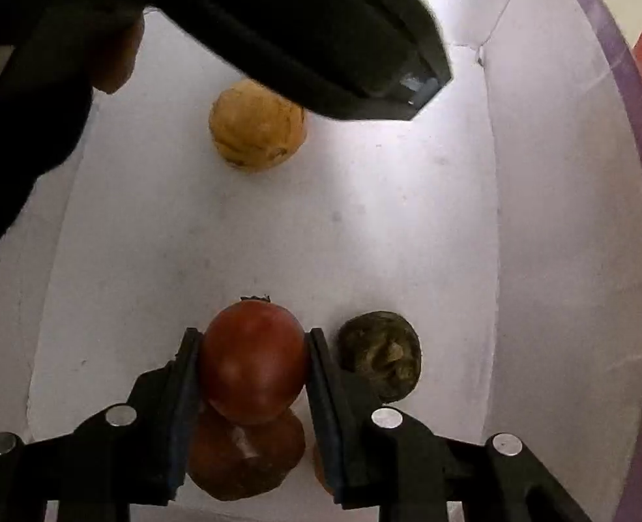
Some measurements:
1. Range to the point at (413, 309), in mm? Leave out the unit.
182
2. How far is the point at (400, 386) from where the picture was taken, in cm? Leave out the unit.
16.5
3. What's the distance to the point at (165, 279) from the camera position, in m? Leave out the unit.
0.172
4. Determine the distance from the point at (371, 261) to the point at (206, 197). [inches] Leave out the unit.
3.2
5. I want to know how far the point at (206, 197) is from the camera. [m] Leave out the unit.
0.182
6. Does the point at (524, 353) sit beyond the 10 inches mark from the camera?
no
